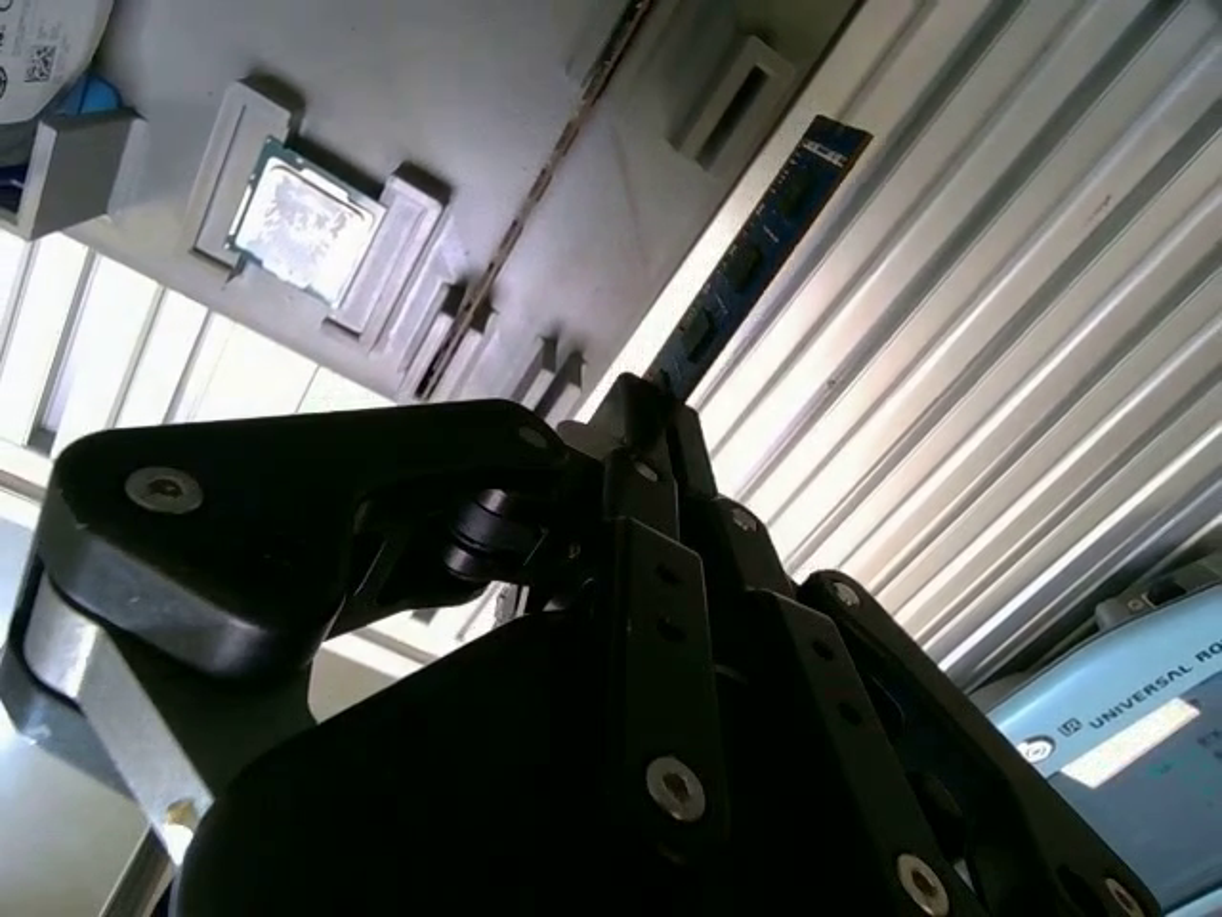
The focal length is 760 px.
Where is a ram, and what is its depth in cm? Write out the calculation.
Pixel: (762, 239)
Endpoints: (667, 385), (843, 127)
Apparent size = √((843 - 667)² + (385 - 127)²) = 312 px
Physical size ≈ 5.8 cm
Depth = focal length · physical size / apparent size = 760 · 5.8 / 312 = 14.1 cm
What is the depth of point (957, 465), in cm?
29.8
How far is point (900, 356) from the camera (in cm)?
27.3
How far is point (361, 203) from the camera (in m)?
0.223
